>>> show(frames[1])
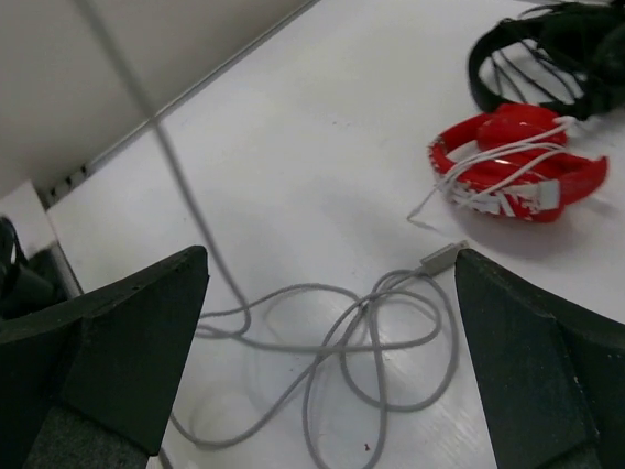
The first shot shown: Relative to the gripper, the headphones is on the right.
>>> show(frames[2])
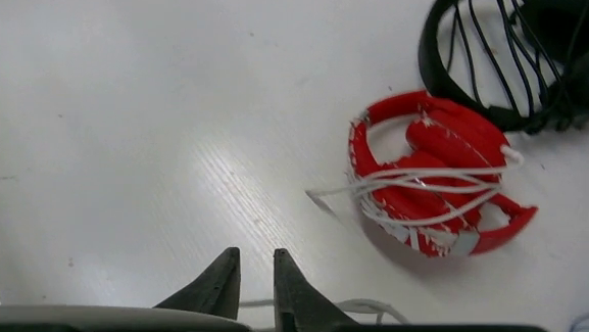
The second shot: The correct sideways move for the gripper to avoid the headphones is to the left.
